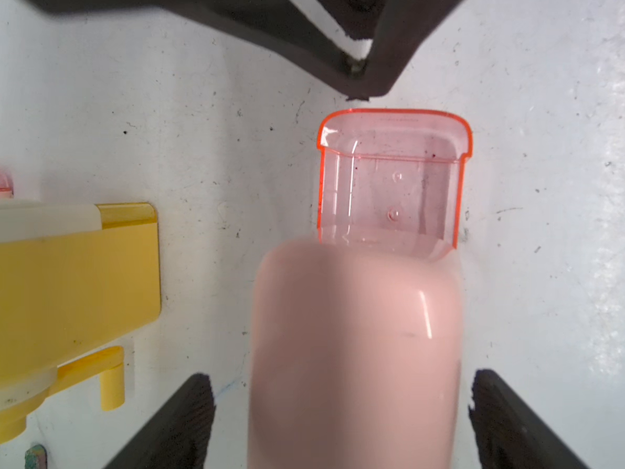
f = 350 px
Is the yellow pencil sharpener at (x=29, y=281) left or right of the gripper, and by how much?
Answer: The lateral move that lines the hand up with the yellow pencil sharpener is 112 mm to the left.
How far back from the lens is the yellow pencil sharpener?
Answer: The yellow pencil sharpener has a depth from the camera of 134 mm.
